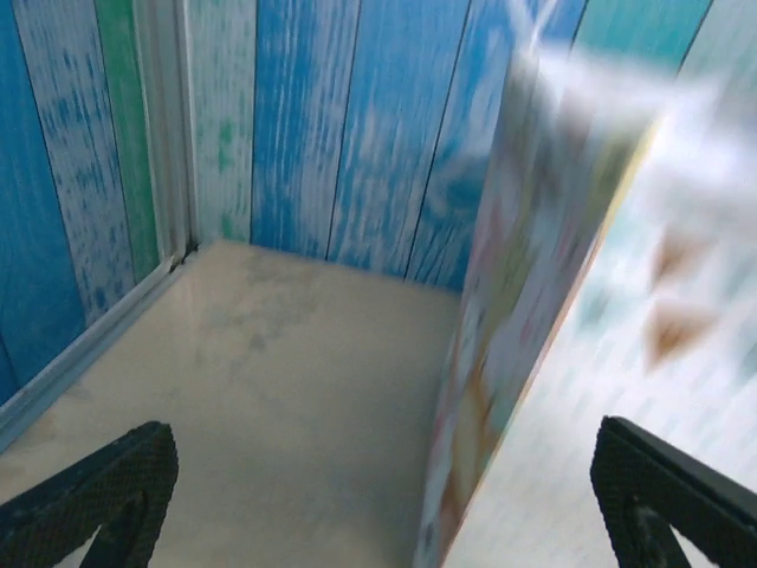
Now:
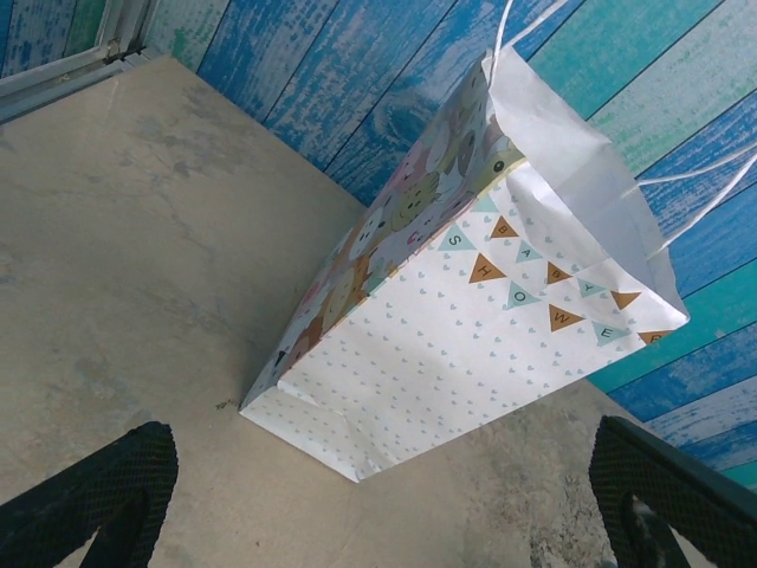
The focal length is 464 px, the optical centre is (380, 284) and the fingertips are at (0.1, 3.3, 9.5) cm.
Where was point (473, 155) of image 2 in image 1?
[561, 175]
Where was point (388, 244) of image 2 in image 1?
[500, 345]
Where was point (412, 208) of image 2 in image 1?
[510, 282]
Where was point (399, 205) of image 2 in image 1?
[492, 284]
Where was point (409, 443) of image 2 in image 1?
out of view
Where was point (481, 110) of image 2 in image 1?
[539, 117]
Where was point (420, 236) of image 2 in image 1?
[540, 318]
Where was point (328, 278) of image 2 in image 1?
[448, 406]
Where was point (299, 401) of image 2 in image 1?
out of view
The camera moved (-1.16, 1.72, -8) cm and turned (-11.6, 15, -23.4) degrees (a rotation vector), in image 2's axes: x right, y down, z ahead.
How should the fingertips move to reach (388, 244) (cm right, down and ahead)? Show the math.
Match in image 1: (500, 345)
Lens distortion: small
Without the rotation = (500, 345) rotated by (11.6, -15, 23.4) degrees = (364, 269)
Shift in y = 269 − 244 = 25 px
Pixels from centre = 269 − 284 = -15 px
Depth = (focal length × move down − pixels from centre × move ahead) ÷ shift = (464 × 1.72 − (-15) × (-8)) ÷ 25 = (798.08 − 120) ÷ 25 = 678.08 ÷ 25 = 27.1 cm
Right of the camera = (x − centre x) × depth ÷ focal length = (388 − 380) × 27.1 ÷ 464 = 0.5 cm
Down from the camera = (y − centre y) × depth ÷ focal length = (244 − 284) × 27.1 ÷ 464 = -2.3 cm
From the fingertips = (right, down, depth) − fingertips = (0.5, -2.3, 27.1) − (0.1, 3.3, 9.5) = (0.4, -5.6, 17.6) cm
Between the fingers? no
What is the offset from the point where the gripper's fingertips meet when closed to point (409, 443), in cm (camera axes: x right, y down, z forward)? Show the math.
Match in image 1: out of view, so can't triangulate
Depth ≈ 31.7 cm
Right of the camera = (x − centre x) × depth ÷ focal length = (409 − 380) × 31.7 ÷ 464 = 2.0 cm
Down from the camera = (y − centre y) × depth ÷ focal length = (443 − 284) × 31.7 ÷ 464 = 10.9 cm
From the fingertips = (right, down, depth) − fingertips = (2.0, 10.9, 31.7) − (0.1, 3.3, 9.5) = (1.9, 7.6, 22.2) cm
Between the fingers? no
